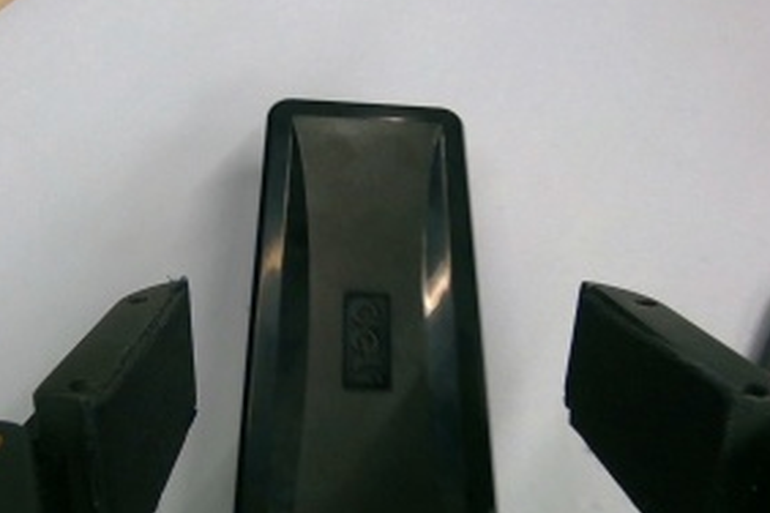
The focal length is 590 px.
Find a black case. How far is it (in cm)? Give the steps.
Position in the image: (367, 367)
Opposite edges: (249, 356), (481, 356)
Apparent size = 481 − 249 = 232 px
Real size ≈ 4.8 cm
Depth = focal length × real size / apparent size = 590 × 4.8 / 232 = 12.2 cm
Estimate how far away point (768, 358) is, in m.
0.156
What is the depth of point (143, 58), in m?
0.187
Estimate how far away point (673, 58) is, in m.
0.200
